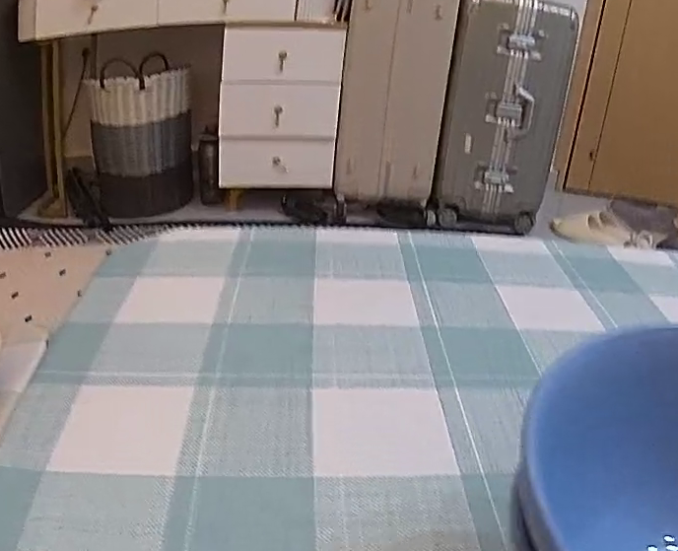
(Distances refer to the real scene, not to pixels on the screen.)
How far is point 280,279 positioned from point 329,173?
1.50m

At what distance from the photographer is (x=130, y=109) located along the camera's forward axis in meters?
1.93

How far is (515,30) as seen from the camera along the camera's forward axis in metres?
1.78

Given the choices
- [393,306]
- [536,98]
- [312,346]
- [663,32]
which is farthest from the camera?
[663,32]

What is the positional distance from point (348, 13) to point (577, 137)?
117.4 centimetres

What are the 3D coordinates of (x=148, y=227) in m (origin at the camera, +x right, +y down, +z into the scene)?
(-0.666, -0.185, 2.041)

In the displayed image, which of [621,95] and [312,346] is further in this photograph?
[621,95]

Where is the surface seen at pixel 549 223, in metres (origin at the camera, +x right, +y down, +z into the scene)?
(0.812, -0.221, 2.281)

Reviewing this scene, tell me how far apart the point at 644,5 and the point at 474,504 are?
8.182ft

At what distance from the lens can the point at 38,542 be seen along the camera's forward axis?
0.29 m

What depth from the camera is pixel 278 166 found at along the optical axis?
6.656 feet

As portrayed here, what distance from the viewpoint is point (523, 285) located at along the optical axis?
604 millimetres

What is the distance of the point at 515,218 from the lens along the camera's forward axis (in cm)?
208.3

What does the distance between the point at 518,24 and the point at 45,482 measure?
6.105ft

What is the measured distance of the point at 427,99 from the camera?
1.94 meters

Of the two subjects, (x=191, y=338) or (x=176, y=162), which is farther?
(x=176, y=162)

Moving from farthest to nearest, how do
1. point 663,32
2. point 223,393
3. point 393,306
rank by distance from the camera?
point 663,32 → point 393,306 → point 223,393

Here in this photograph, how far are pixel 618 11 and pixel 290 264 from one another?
221.4 centimetres

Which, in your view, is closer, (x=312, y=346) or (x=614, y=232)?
(x=312, y=346)

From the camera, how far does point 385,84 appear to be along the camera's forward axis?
6.279ft

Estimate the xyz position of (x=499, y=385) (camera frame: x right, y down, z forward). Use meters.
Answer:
(0.120, 0.082, 0.440)

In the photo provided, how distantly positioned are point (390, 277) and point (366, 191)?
1506 mm

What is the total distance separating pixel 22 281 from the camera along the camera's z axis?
1728 mm
